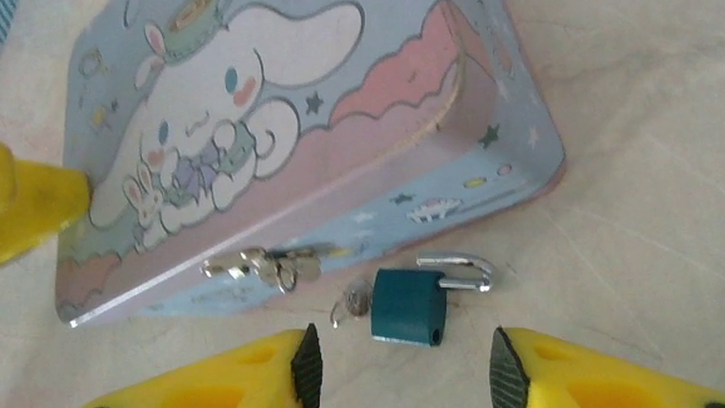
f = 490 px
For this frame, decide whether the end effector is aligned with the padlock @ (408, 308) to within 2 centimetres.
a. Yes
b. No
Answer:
b.
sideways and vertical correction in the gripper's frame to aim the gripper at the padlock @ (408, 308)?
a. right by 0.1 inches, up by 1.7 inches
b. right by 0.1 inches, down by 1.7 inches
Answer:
b.
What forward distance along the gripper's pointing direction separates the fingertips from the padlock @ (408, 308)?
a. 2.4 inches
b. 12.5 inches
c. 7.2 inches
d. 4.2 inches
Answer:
a.
